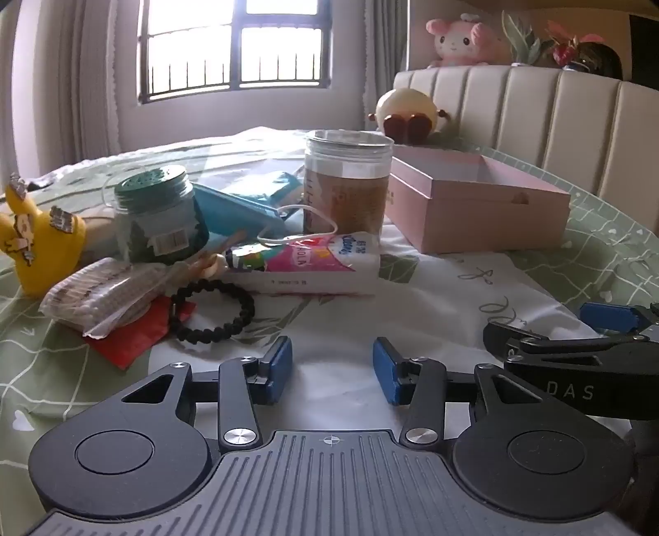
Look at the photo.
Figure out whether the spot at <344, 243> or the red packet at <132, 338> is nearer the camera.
The red packet at <132, 338> is closer.

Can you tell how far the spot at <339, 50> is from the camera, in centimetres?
It's 182.9 centimetres away.

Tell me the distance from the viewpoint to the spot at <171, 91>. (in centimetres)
The spot at <171, 91> sits about 167.9 centimetres away.

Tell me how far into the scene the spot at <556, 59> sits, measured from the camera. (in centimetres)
The depth is 72.1 centimetres.

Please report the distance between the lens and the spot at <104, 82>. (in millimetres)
Approximately 1327 millimetres.

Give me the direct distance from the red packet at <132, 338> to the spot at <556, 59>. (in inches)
Around 55.6 inches, point to point.

